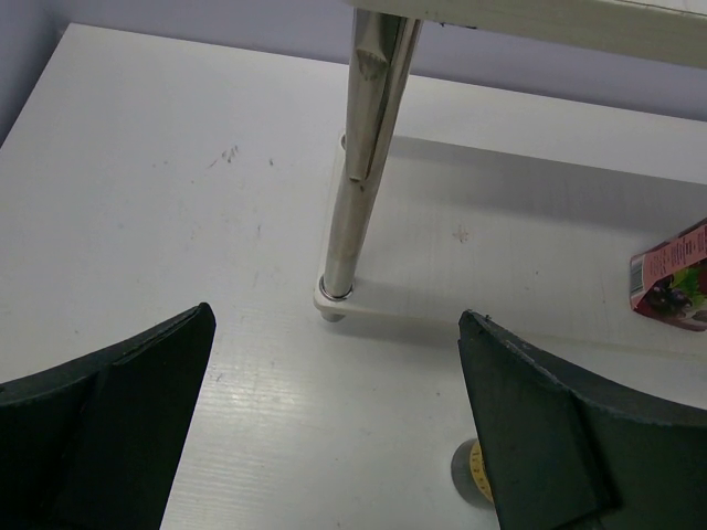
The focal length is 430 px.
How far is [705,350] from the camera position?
388 mm

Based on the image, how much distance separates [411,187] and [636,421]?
385mm

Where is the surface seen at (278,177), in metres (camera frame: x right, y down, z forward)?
(-0.083, -0.103, 0.492)

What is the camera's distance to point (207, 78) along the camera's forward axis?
541mm

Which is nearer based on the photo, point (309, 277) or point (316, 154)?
point (309, 277)

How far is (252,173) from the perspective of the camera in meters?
0.491

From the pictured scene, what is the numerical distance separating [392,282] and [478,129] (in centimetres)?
28.1

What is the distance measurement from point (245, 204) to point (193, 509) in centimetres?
29.5

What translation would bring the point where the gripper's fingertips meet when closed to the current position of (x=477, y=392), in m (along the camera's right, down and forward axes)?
(0.043, 0.019, -0.024)

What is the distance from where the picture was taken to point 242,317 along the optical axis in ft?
1.388

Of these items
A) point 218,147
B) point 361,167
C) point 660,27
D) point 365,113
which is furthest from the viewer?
point 218,147

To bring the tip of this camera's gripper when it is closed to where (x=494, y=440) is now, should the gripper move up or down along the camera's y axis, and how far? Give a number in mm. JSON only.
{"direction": "down", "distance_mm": 27}

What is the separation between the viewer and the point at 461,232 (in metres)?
0.412

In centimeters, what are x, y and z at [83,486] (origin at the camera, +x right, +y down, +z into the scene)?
(-5.1, 4.1, 8.0)

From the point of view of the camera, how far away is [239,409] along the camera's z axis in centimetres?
38.9

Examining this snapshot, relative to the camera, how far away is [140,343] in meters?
0.107

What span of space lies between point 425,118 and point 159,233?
0.347 m

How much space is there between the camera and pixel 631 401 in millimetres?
72

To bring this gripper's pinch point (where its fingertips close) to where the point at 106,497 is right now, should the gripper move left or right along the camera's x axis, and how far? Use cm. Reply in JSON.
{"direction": "left", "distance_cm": 4.4}

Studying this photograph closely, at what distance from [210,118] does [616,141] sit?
1.712 ft

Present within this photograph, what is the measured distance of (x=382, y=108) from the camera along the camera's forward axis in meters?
0.176

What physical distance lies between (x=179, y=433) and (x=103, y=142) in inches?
18.64

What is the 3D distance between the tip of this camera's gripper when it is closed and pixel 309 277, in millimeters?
300

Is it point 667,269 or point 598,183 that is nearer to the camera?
point 667,269

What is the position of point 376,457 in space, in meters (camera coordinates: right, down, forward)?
(0.022, 0.169, 0.384)

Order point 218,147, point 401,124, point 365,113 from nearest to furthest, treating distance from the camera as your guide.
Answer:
point 365,113 → point 218,147 → point 401,124
